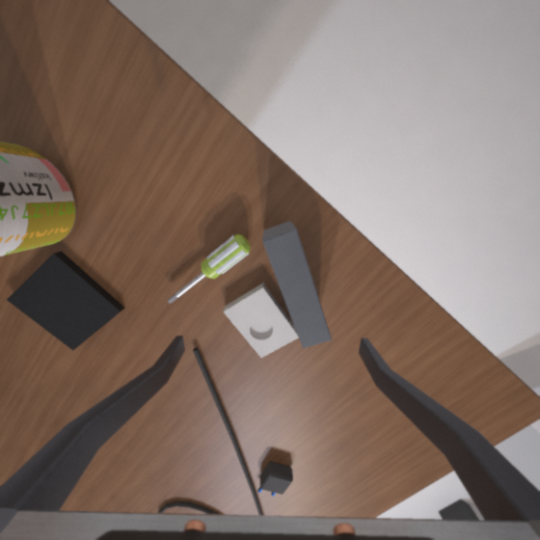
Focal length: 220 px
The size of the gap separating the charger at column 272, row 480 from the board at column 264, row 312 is 7 inches.
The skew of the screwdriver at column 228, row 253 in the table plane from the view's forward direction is 54 deg.
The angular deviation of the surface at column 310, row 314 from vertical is 90 deg.
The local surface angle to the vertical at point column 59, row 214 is 0 deg.
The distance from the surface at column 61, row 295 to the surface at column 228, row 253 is 6 inches.
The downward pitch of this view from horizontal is 71 deg.
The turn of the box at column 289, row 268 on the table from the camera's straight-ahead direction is 18 deg.
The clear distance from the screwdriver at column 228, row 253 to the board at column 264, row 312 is 1 inch.
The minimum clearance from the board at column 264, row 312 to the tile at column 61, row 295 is 4 inches.
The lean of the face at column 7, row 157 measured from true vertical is 0 deg.
